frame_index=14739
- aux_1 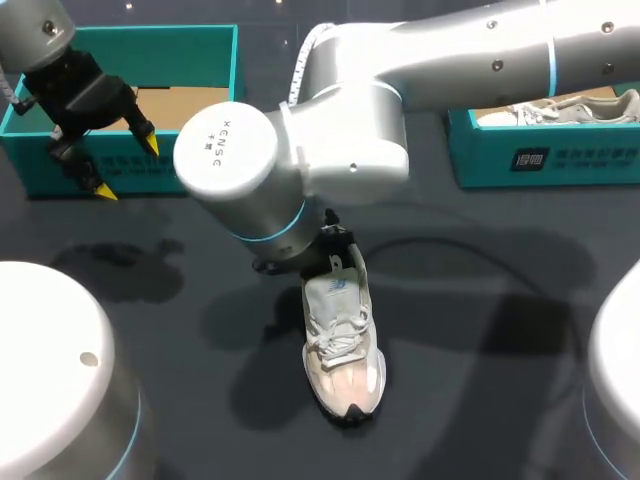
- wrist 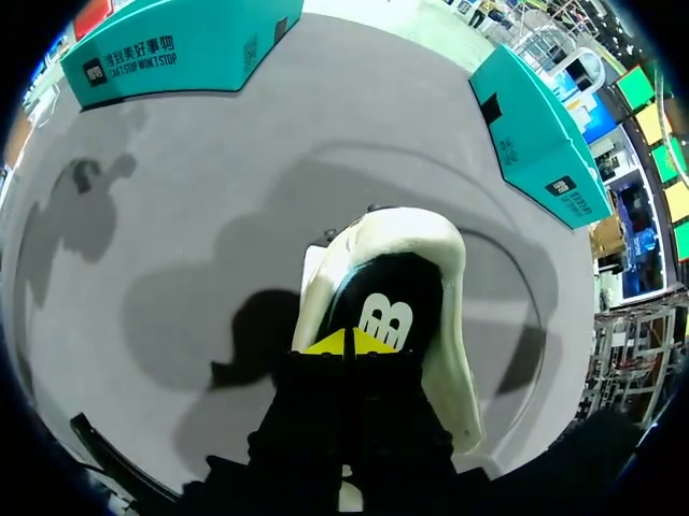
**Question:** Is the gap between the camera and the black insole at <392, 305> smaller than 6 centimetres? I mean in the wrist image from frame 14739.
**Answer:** nope

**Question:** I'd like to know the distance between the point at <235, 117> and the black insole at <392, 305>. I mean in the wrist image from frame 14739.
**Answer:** 23.7 centimetres

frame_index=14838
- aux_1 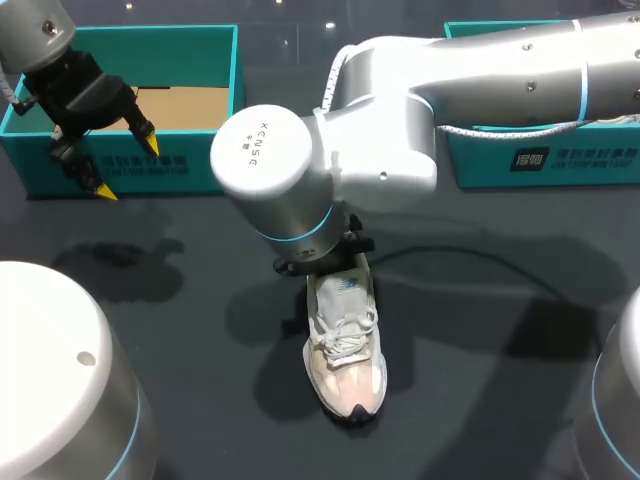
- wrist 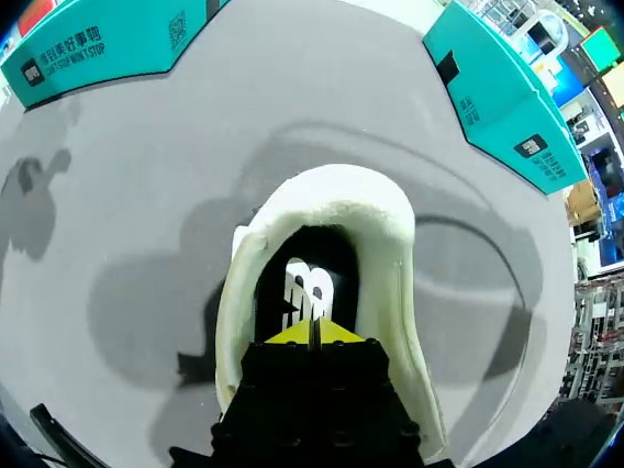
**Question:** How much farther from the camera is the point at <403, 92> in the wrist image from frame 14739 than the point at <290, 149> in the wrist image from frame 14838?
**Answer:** 8.3 centimetres

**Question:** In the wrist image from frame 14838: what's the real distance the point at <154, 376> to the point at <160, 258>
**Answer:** 9.5 centimetres

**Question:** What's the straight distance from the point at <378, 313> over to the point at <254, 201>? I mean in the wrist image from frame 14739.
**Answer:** 14.0 centimetres

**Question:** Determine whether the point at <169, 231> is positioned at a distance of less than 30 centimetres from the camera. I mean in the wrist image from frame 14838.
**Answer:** yep

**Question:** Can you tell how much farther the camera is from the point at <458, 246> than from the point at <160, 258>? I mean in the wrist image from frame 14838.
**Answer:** 6.9 centimetres

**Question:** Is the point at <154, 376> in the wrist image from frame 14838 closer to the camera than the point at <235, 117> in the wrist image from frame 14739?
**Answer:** yep

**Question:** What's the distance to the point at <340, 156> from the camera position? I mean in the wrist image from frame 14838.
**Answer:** 20.3 centimetres

